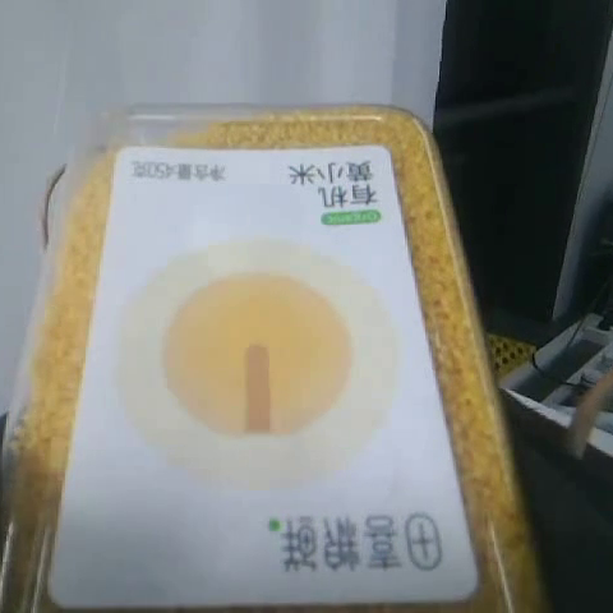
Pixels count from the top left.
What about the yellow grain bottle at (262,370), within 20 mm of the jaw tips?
No
